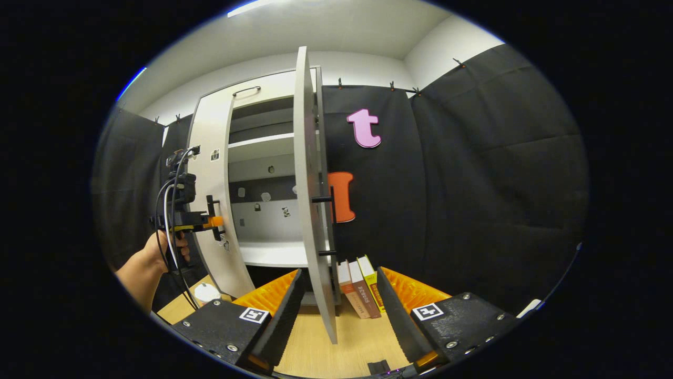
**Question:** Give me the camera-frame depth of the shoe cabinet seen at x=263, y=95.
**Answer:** about 462mm

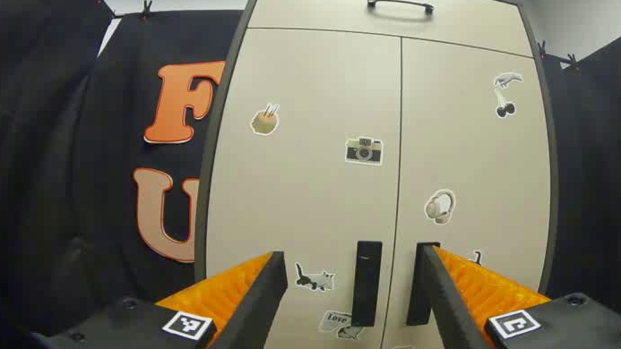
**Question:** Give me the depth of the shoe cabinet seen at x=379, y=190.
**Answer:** about 359mm

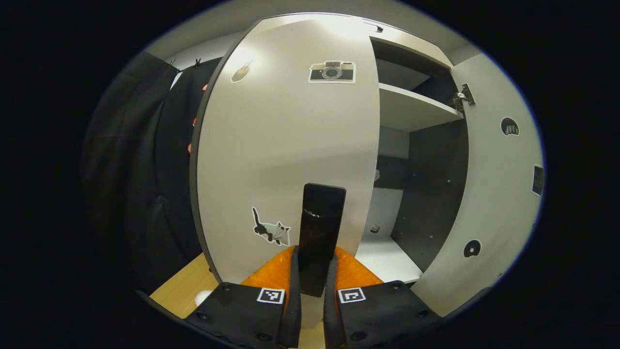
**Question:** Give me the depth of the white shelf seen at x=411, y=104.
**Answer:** about 233mm

